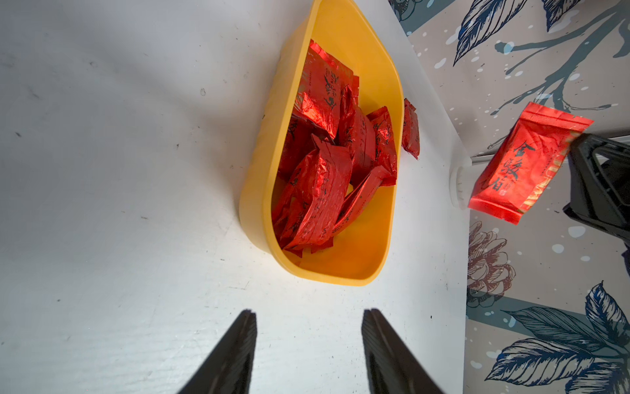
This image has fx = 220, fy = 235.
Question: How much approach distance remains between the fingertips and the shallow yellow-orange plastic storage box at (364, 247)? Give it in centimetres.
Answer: ~13.9 cm

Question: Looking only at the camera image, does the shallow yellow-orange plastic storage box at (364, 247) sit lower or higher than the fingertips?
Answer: higher

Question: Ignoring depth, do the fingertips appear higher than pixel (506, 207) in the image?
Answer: no

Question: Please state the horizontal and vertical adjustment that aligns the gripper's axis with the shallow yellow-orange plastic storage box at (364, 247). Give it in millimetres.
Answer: 61 mm to the right and 80 mm down

